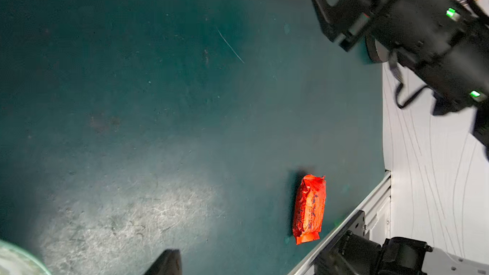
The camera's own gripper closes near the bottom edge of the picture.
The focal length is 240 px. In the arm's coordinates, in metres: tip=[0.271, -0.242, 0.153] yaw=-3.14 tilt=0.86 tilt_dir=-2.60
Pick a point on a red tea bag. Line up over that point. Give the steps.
Red tea bag: at (310, 200)
Going straight down, the gripper lands at: (128, 186)
Error right in the picture ≈ 0.232 m
Error up in the picture ≈ -0.062 m
Picture right, in the arm's axes = (cos(yaw), sin(yaw)) = (cos(-3.14), sin(-3.14)) = (-1.000, -0.002)
Picture up, in the arm's axes = (-sin(yaw), cos(yaw)) = (0.002, -1.000)
Move = error right * picture right + error up * picture up = 0.232 * (-1.000, -0.002) + (-0.062) * (0.002, -1.000) = (-0.232, 0.062) m
Goal = tip + move = (0.271, -0.242) + (-0.232, 0.062) = (0.039, -0.180) m
Length of the move = sqrt((-0.232)^2 + 0.062^2) = 0.240 m
Lined up already (within 0.02 m)? 0.240 >= 0.02, so no
